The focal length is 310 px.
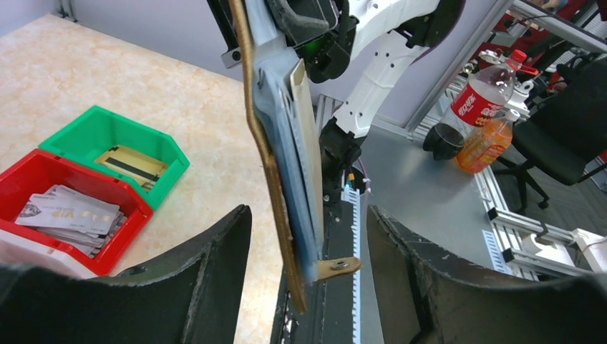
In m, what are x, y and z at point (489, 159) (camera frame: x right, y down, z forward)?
(0.515, -0.036, 0.872)

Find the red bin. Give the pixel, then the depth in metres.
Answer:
[44,173], 0.458 metres

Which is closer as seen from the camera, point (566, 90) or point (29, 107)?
point (29, 107)

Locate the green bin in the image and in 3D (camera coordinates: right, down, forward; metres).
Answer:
(86,122), at (-0.372, -0.083, 0.512)

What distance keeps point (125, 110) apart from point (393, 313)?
70.9cm

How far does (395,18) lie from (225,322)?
0.40 m

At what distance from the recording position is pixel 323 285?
1.764 ft

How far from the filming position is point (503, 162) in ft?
8.28

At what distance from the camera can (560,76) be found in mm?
3376

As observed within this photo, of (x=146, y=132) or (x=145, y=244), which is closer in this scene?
(x=145, y=244)

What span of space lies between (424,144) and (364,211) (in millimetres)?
358

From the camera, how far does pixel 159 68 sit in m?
0.77

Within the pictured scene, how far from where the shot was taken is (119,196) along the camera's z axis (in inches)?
18.40

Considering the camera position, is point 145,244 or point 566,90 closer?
point 145,244

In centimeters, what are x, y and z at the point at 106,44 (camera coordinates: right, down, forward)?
(-50.9, -32.2, 76.9)

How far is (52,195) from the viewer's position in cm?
45.7

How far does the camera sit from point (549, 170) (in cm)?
205.4

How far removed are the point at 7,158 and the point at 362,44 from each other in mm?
589

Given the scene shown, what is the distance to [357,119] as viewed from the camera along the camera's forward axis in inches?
22.69
